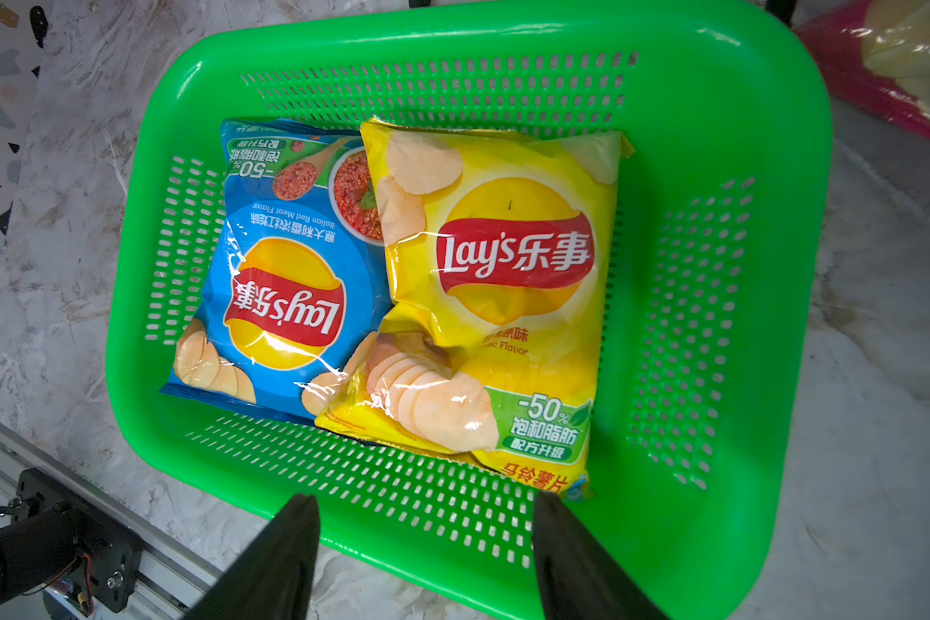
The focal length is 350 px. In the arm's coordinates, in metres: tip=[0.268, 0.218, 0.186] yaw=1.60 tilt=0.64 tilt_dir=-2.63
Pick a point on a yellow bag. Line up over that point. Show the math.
Yellow bag: pixel (472, 381)
Going straight down, the gripper lands at: (484, 435)
Error right in the image ≈ -0.004 m
Error up in the image ≈ 0.026 m
Image right, in the arm's axes = (cos(yaw), sin(yaw)) = (cos(1.60), sin(1.60)) = (-0.029, 1.000)
Image up, in the arm's axes = (-sin(yaw), cos(yaw)) = (-1.000, -0.029)
Move = error right · image right + error up · image up = -0.004 · (-0.029, 1.000) + 0.026 · (-1.000, -0.029) = (-0.026, -0.005) m
Target = tip + move = (0.268, 0.218) + (-0.026, -0.005) = (0.242, 0.213) m
Length of the move = √((-0.026)² + (-0.005)²) = 0.026 m
Already lined up (within 0.02 m)? 0.026 ≥ 0.02, so no
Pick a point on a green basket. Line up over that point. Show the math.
Green basket: pixel (691, 74)
Going straight down, the gripper lands at: (484, 435)
Error right in the image ≈ 0.096 m
Error up in the image ≈ 0.156 m
Image right, in the arm's axes = (cos(yaw), sin(yaw)) = (cos(1.60), sin(1.60)) = (-0.029, 1.000)
Image up, in the arm's axes = (-sin(yaw), cos(yaw)) = (-1.000, -0.029)
Move = error right · image right + error up · image up = 0.096 · (-0.029, 1.000) + 0.156 · (-1.000, -0.029) = (-0.159, 0.091) m
Target = tip + move = (0.268, 0.218) + (-0.159, 0.091) = (0.109, 0.309) m
Length of the move = √((-0.159)² + 0.091²) = 0.183 m
Already lined up (within 0.02 m)? 0.183 ≥ 0.02, so no
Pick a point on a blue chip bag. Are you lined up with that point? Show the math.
Blue chip bag: pixel (295, 288)
Going straight down, the gripper lands at: (484, 435)
Error right in the image ≈ -0.118 m
Error up in the image ≈ 0.075 m
Image right, in the arm's axes = (cos(yaw), sin(yaw)) = (cos(1.60), sin(1.60)) = (-0.029, 1.000)
Image up, in the arm's axes = (-sin(yaw), cos(yaw)) = (-1.000, -0.029)
Move = error right · image right + error up · image up = -0.118 · (-0.029, 1.000) + 0.075 · (-1.000, -0.029) = (-0.072, -0.120) m
Target = tip + move = (0.268, 0.218) + (-0.072, -0.120) = (0.196, 0.098) m
Length of the move = √((-0.072)² + (-0.120)²) = 0.140 m
Lined up (within 0.02 m)? 0.140 ≥ 0.02, so no
